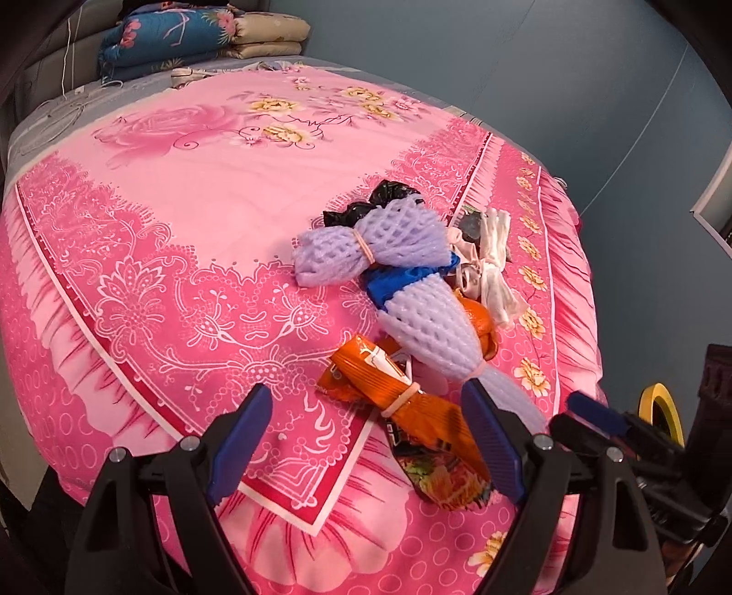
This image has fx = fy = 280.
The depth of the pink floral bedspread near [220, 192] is 266 millimeters.
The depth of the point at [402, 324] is 181 millimeters.
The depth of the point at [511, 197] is 501 millimeters.
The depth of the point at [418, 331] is 178 millimeters.
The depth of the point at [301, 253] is 199 millimeters.
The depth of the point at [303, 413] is 165 millimeters.
